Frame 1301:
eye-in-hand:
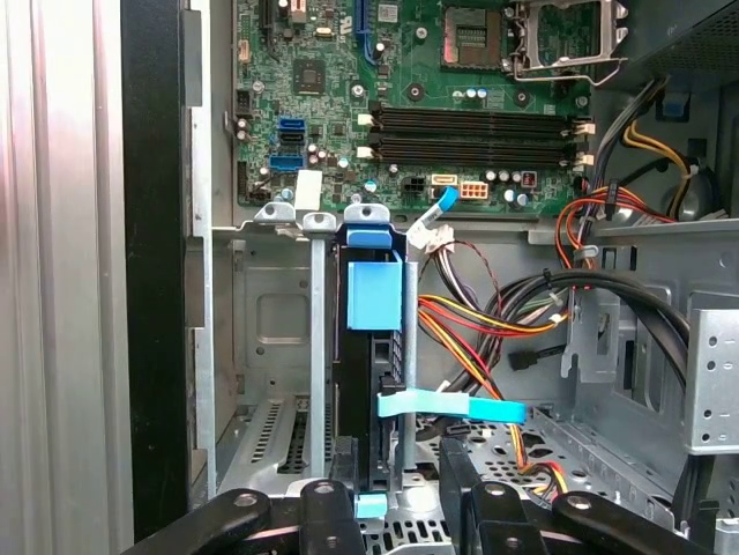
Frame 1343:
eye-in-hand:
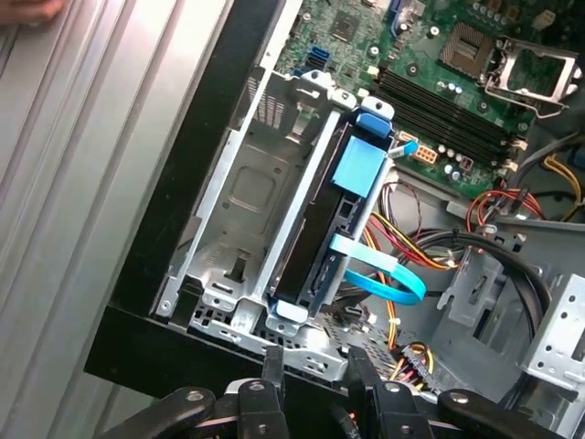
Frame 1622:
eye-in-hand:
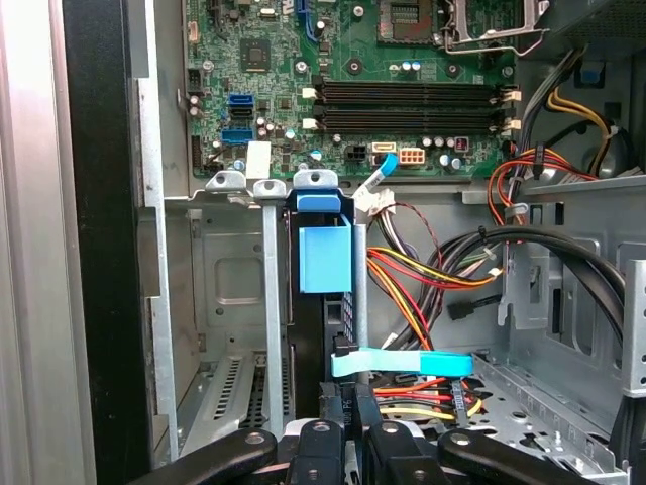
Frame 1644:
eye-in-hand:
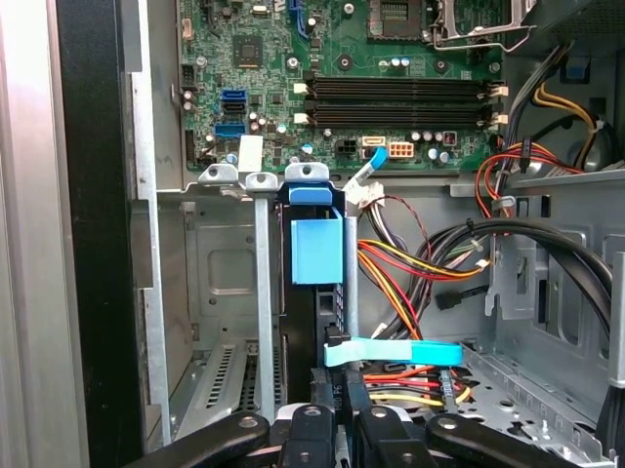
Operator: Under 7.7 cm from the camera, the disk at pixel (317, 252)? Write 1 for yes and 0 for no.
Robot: 0
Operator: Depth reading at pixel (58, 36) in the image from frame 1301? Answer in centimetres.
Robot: It's about 30.3 cm away.
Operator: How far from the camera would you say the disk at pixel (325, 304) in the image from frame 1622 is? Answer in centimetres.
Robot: It's about 16.3 cm away.
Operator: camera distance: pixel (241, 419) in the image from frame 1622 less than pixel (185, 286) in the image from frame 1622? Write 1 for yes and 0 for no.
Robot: 1
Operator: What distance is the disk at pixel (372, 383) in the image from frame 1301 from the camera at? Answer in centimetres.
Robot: It's 18.1 cm away.
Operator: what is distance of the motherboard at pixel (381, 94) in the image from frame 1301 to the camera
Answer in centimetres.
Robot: It's roughly 30.4 cm from the lens.
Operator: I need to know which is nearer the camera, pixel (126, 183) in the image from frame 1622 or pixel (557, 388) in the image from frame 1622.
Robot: Pixel (126, 183) in the image from frame 1622, it seems.
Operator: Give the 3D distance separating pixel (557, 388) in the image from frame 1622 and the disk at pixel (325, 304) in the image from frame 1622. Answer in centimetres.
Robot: About 20.2 cm, straight-line.
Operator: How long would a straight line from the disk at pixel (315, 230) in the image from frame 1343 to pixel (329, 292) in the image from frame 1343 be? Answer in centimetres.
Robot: I get 3.6 cm.
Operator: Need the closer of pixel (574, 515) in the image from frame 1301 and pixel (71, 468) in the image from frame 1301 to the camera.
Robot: Going with pixel (574, 515) in the image from frame 1301.
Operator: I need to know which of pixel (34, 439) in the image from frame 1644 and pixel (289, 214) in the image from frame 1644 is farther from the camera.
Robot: Looks like pixel (34, 439) in the image from frame 1644.
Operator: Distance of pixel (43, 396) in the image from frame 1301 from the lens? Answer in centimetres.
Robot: About 32.0 cm from the camera.
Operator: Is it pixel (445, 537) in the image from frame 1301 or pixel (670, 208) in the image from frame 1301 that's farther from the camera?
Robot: I'd go with pixel (670, 208) in the image from frame 1301.
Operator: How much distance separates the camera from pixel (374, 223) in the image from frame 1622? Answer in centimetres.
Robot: Its depth is about 30.6 cm.
